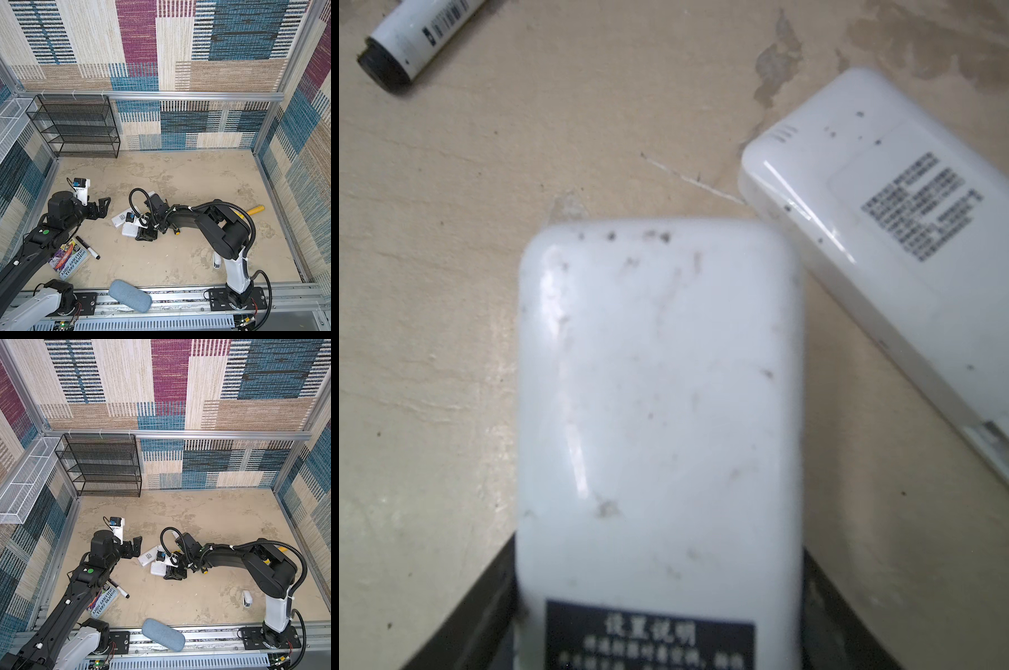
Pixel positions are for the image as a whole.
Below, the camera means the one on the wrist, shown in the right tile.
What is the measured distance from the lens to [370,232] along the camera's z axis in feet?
0.419

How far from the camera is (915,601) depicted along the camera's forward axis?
9.7 centimetres

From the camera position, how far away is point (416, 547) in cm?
10.3

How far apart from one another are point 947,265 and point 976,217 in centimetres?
1.6

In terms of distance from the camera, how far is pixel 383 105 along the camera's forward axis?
0.142 metres

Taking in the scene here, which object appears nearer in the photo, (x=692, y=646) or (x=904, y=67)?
(x=692, y=646)

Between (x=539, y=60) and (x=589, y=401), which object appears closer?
(x=589, y=401)

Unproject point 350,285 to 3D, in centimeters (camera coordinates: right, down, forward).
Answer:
(-11.2, -1.6, 12.3)

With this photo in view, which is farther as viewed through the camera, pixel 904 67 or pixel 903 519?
pixel 904 67

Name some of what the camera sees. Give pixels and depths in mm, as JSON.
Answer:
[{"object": "white remote control", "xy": [659, 406], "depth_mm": 66}]

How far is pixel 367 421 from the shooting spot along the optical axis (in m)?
0.112

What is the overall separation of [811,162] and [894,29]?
3.07 inches

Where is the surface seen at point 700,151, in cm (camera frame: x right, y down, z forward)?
(0.9, -6.0, 13.1)

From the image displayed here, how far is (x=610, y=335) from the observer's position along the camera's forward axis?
0.068 metres

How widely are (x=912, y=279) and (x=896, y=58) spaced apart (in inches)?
3.52

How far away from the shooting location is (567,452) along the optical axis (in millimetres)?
67

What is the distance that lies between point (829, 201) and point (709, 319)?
0.063 metres

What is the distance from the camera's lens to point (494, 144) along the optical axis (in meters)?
0.135
